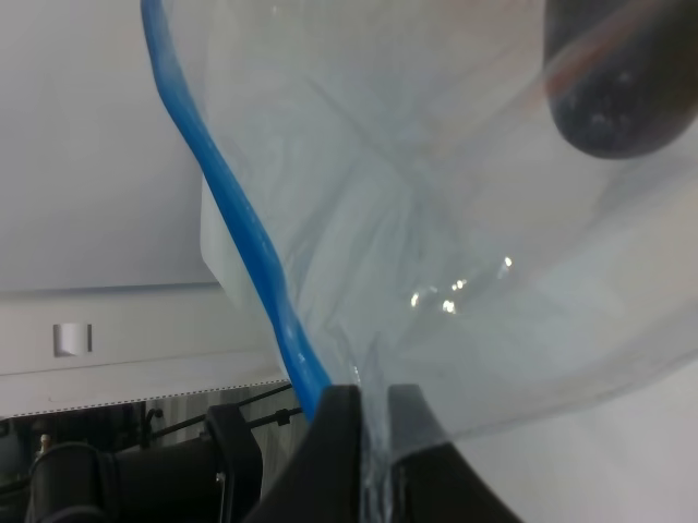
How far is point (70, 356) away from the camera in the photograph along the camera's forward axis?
1.602m

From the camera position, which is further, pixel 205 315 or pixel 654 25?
pixel 205 315

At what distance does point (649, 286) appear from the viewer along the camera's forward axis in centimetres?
26.5

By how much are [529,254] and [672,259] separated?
74 millimetres

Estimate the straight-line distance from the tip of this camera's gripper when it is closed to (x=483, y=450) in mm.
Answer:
239

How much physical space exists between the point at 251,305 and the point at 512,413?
1.396 ft

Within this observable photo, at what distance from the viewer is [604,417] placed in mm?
272

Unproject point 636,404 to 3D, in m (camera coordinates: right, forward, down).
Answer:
(0.046, 0.105, 0.022)

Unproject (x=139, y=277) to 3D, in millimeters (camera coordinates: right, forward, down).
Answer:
(-315, 997, 17)

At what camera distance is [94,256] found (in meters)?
0.958

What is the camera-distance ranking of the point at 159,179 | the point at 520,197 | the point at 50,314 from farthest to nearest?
the point at 50,314
the point at 159,179
the point at 520,197

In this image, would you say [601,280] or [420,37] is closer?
[601,280]

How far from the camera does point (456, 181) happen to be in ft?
1.196

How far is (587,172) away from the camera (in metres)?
0.293

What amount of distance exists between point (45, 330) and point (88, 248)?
700 mm

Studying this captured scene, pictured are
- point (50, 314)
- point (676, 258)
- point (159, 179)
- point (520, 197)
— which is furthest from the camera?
point (50, 314)

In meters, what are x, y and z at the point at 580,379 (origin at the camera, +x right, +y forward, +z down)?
(0.103, 0.293, 0.050)

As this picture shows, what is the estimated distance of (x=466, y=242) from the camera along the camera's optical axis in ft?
1.172

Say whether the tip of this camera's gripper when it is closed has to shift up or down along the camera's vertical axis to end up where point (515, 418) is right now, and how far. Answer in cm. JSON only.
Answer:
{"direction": "down", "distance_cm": 4.4}

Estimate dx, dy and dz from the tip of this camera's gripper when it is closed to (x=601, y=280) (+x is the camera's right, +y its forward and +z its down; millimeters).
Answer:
(104, 165, -24)

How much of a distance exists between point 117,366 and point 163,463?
1.146 metres

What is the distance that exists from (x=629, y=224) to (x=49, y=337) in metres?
1.527

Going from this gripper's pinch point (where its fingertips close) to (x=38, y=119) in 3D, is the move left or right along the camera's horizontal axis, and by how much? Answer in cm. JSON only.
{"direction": "left", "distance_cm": 38.3}

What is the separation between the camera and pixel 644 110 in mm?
266

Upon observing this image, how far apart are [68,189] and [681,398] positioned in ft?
2.696

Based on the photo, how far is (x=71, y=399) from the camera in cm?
165.4
